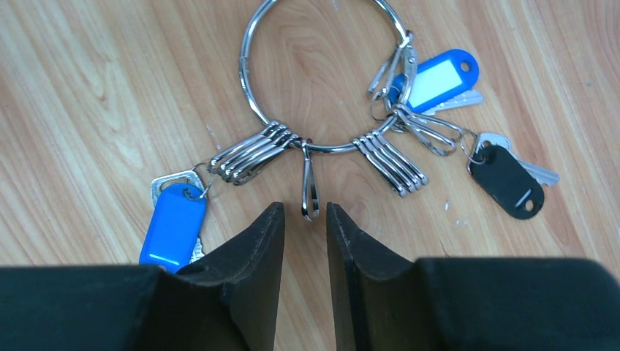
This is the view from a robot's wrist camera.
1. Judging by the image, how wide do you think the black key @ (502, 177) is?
Best guess: 2.2 cm.
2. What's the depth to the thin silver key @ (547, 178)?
Its depth is about 16.7 cm.
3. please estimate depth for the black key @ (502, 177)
Around 16.1 cm.
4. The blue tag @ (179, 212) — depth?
The camera is 14.2 cm from the blue tag @ (179, 212).
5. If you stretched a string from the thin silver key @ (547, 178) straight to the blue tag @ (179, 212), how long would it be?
It comes to 19.0 cm.
